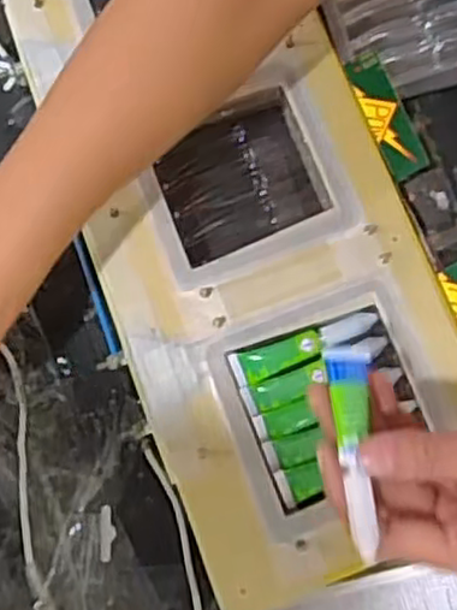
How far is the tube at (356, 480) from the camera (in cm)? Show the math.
Opposite edges: (344, 347), (375, 563)
Physical span ≈ 8.7 cm
Span in the image = √((375 - 344)² + (563 - 347)²) = 218 px
Focal length ≈ 820 px
Depth = focal length · physical span / span in the image = 820 · 8.7 / 218 = 32.7 cm
